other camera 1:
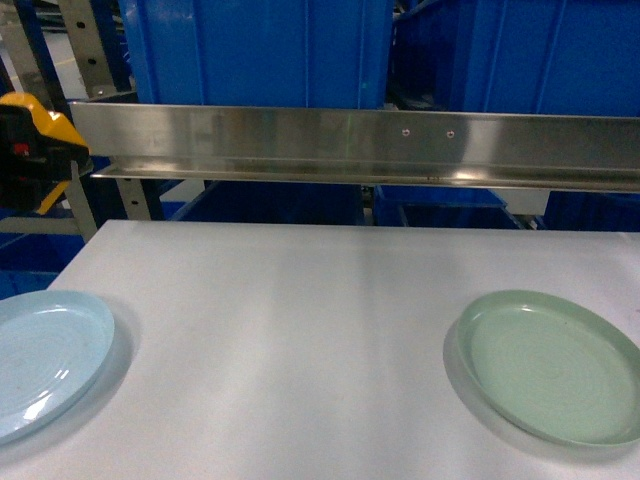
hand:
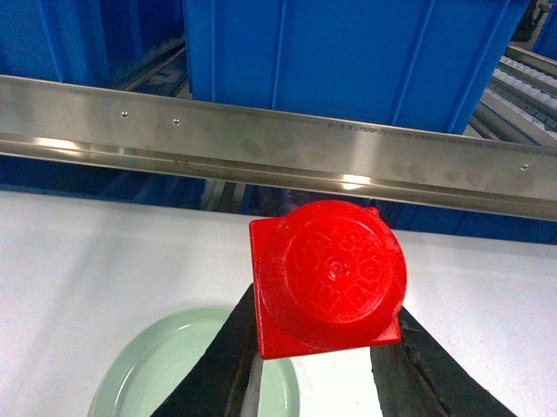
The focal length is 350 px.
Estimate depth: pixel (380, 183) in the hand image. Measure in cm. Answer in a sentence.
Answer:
Pixel (380, 183) in the hand image appears at a camera distance of 43.6 centimetres.
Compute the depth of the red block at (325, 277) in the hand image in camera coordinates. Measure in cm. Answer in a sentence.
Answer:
The red block at (325, 277) in the hand image lies at roughly 6.6 centimetres from the camera.
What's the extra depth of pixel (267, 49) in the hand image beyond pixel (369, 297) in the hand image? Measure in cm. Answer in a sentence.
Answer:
Pixel (267, 49) in the hand image sits deeper in the scene than pixel (369, 297) in the hand image, by 27.8 centimetres.
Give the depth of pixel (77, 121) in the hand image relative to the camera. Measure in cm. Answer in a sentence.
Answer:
The distance between the lens and pixel (77, 121) in the hand image is 38.6 centimetres.
